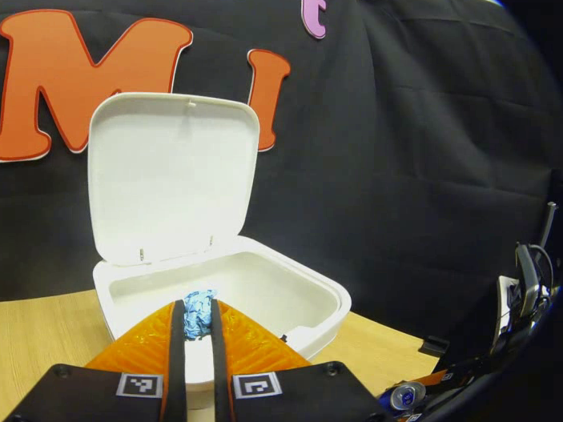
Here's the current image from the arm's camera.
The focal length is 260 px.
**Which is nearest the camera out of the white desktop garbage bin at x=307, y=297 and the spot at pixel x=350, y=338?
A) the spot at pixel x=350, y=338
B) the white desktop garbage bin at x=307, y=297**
B) the white desktop garbage bin at x=307, y=297

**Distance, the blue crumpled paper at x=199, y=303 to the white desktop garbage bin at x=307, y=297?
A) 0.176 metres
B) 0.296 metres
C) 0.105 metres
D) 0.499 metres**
A) 0.176 metres

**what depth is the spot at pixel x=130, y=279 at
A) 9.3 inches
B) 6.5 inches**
A) 9.3 inches

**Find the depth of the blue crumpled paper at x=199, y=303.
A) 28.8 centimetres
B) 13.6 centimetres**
B) 13.6 centimetres

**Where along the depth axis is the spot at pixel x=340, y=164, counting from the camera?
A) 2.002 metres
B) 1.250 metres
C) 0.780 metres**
C) 0.780 metres

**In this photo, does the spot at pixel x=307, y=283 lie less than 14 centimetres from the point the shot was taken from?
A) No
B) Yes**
A) No

